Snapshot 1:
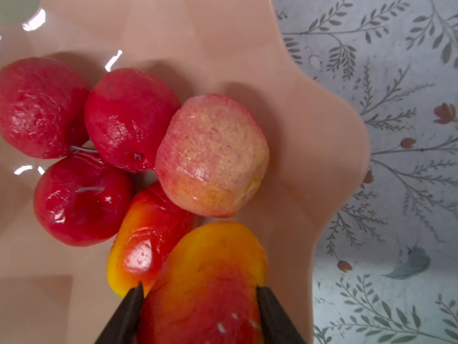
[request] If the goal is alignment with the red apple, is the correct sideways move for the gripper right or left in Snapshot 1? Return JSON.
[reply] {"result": "left"}
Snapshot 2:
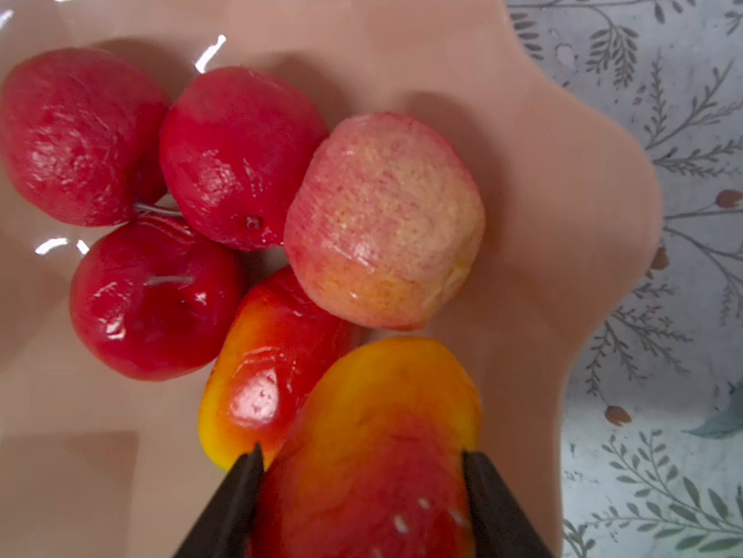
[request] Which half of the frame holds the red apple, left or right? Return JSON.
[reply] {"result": "left"}
